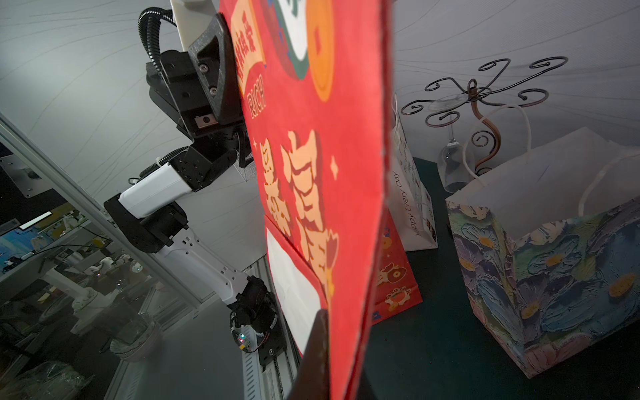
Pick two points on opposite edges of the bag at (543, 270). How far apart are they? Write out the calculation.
Actual size ~ 30.8 cm
Endpoints: (543, 145), (543, 370)
Apparent size = 370 - 145 = 225 px
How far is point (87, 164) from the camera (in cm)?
62.9
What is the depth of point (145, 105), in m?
0.636
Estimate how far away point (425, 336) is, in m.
0.444
